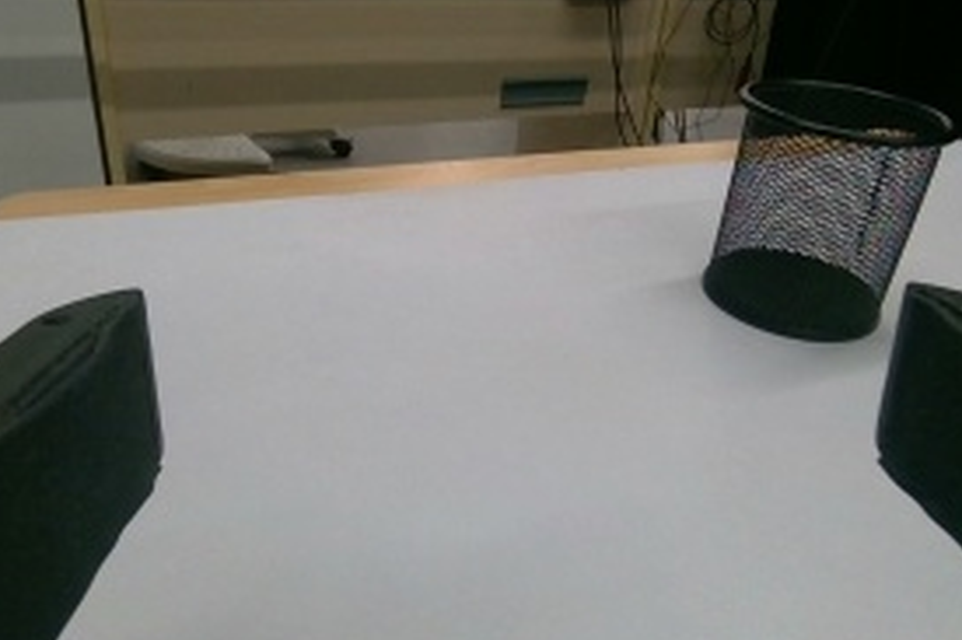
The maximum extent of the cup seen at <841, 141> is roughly 125 mm.
